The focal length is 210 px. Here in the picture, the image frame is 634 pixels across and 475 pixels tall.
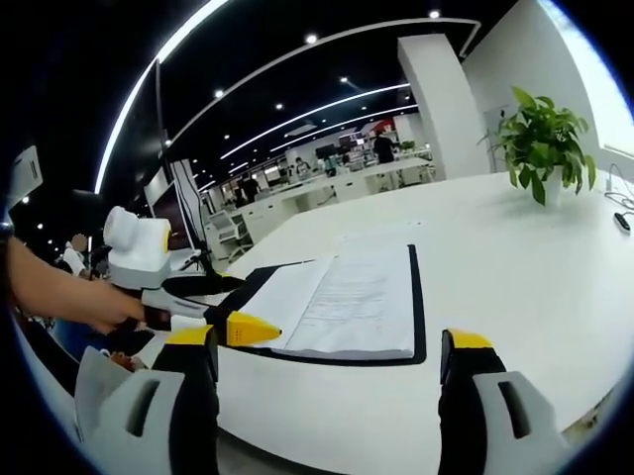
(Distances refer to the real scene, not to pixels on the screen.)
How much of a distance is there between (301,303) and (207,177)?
6253 millimetres

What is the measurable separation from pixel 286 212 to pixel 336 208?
1884mm

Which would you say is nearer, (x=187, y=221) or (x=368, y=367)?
(x=368, y=367)

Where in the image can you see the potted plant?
(540, 133)

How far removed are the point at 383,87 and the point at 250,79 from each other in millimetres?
3283

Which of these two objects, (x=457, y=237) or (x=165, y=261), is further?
(x=457, y=237)

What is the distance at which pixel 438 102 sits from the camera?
1.925 metres

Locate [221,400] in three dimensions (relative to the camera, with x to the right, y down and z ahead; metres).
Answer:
(-0.152, 0.229, 0.212)

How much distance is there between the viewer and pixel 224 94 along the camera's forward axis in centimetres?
231.9

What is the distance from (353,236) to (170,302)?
55.8 cm

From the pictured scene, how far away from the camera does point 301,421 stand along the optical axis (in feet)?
0.564

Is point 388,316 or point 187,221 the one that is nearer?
point 388,316

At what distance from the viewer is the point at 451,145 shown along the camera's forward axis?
212.6cm

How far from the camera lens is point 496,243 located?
337mm

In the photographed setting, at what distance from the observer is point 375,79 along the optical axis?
3.658 meters

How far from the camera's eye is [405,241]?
500 mm

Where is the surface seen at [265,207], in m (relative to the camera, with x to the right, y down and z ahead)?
(-0.851, -0.513, 2.890)

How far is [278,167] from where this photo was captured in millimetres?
5804
